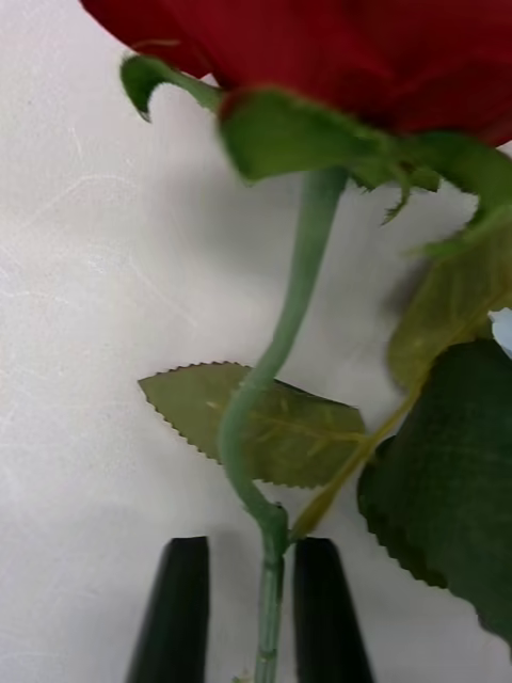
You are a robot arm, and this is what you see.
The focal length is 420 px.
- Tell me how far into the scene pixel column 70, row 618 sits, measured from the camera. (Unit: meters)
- ~0.127 meters
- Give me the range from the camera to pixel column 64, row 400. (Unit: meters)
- ~0.117 meters
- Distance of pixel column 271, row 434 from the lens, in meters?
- ~0.112 meters
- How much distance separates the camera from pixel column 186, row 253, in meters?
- ~0.113 meters
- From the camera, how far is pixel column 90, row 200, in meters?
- ~0.110 meters
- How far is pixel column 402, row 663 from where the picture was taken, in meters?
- ~0.134 meters
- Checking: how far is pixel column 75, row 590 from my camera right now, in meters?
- ~0.126 meters
